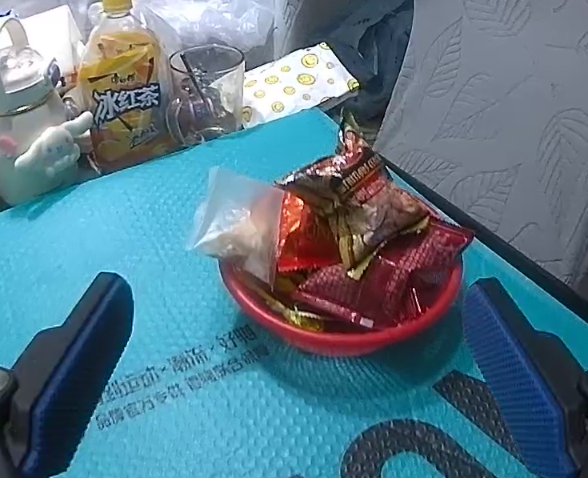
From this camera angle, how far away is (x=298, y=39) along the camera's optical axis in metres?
0.71

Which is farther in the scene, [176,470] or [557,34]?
[557,34]

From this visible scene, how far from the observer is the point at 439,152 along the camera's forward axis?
0.73m

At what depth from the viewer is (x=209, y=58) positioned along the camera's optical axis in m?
0.53

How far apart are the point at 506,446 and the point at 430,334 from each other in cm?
11.2

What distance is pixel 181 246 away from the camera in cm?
43.2

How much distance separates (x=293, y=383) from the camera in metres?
0.34

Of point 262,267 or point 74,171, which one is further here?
point 74,171

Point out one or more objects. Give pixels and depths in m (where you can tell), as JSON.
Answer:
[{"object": "iced-tea bottle", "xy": [124, 88], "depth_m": 0.454}, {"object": "white cartoon flask", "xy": [20, 120], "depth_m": 0.400}, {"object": "red bowl", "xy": [344, 324]}, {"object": "grey chair", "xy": [528, 112], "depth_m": 0.627}, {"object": "glass mug", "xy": [208, 92]}, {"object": "teal mat", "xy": [216, 448], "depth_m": 0.301}]

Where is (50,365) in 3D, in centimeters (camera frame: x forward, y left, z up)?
(8.2, 4.5, -2.5)

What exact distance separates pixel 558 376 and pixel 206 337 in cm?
31.4

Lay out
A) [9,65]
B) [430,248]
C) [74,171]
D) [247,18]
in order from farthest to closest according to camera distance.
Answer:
[247,18] → [74,171] → [9,65] → [430,248]

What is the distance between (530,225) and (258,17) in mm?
513

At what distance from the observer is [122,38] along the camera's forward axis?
17.24 inches

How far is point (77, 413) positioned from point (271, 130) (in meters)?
0.49

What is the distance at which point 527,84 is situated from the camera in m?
0.62

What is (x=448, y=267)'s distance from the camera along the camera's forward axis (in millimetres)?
345

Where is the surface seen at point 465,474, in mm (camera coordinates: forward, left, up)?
(285, -110, -159)
